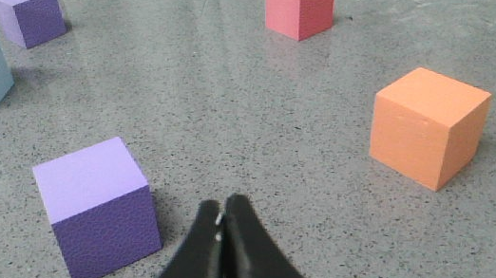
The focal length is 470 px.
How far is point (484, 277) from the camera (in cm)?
29.1
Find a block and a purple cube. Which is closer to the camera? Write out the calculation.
Block: at (429, 116), depth ≈ 33.2 cm
Purple cube: at (28, 12), depth ≈ 59.1 cm
Compare the depths: 33.2 < 59.1
Answer: block
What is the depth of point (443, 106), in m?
0.34
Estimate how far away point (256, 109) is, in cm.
46.0
